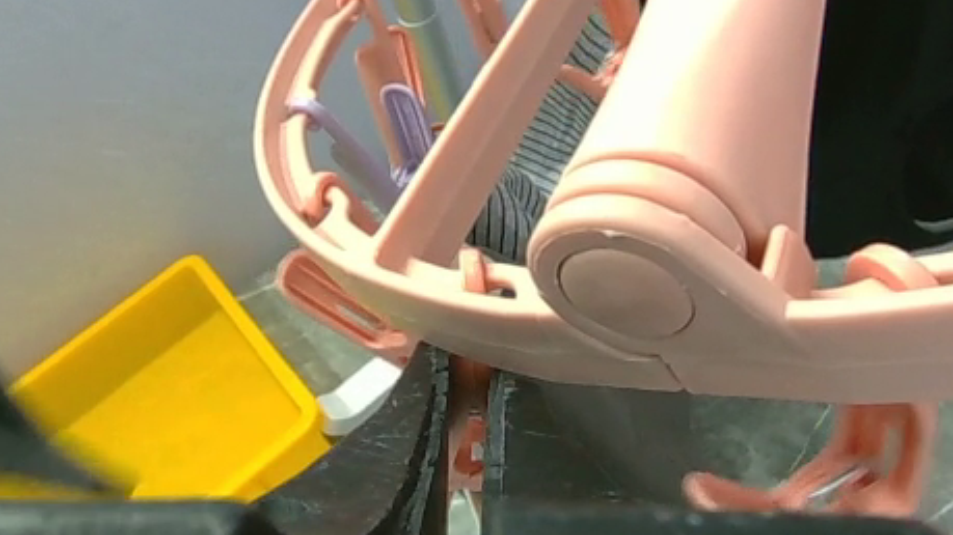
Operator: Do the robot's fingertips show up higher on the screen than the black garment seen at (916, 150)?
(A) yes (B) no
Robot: B
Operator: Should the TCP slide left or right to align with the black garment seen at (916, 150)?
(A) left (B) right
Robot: B
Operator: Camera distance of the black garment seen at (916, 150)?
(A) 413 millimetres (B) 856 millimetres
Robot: A
